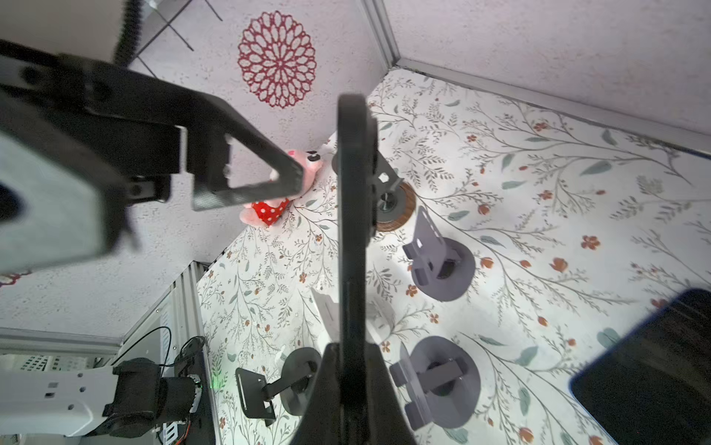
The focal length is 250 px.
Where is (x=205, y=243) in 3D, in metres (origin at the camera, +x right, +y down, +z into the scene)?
(-0.393, 0.067, 0.660)

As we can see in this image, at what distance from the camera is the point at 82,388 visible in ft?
1.039

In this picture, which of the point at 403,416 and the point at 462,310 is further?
the point at 462,310

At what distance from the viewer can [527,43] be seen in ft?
1.240

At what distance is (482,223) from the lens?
349 mm

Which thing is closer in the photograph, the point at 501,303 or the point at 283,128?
the point at 501,303

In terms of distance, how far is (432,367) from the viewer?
30.2 cm

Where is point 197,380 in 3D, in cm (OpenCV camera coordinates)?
(-29.0, 28.6, 46.1)

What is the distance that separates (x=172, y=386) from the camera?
1.324 feet

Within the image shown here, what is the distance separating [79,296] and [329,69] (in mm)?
760

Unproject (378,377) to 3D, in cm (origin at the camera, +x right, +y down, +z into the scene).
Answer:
(0.7, 4.4, 7.3)

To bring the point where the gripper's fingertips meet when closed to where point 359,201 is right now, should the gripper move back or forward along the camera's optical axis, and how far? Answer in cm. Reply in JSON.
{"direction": "back", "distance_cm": 3.2}

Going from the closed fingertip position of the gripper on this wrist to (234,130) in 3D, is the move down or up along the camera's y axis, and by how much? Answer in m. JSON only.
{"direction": "up", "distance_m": 0.095}

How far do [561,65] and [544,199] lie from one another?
19.9cm

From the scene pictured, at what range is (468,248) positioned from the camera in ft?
1.130

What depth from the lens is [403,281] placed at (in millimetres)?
369

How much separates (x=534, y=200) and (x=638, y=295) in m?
0.132

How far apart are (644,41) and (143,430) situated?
2.602 ft

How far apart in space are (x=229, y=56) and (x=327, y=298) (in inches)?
18.75

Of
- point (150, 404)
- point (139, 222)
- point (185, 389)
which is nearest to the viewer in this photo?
point (150, 404)

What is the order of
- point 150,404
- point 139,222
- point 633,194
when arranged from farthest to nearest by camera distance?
point 139,222 → point 150,404 → point 633,194

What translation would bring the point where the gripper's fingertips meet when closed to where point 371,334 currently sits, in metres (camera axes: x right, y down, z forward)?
(0.026, 0.104, 0.252)

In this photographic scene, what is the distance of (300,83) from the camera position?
1.909ft

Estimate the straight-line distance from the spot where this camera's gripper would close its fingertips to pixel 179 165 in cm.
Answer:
14.8

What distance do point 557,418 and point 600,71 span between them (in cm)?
40.0

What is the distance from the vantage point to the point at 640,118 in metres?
0.325

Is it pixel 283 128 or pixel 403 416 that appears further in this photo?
pixel 283 128
